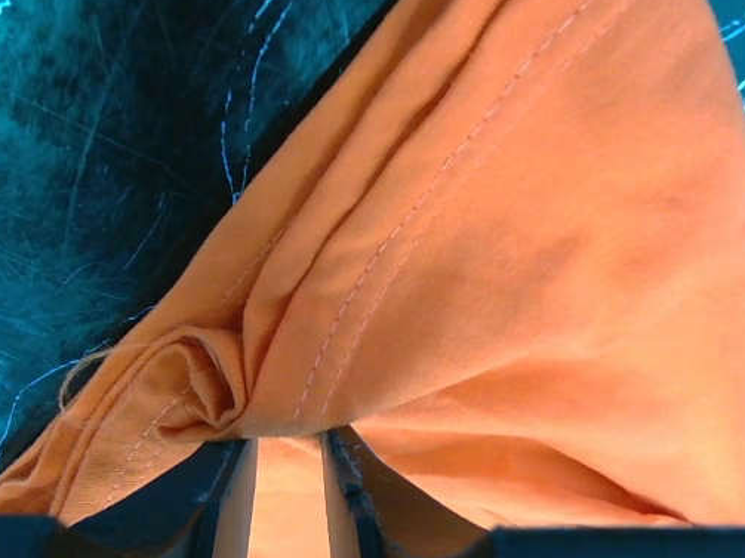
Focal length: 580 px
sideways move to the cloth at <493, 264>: 4.5 cm right
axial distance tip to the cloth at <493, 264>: 1.4 cm
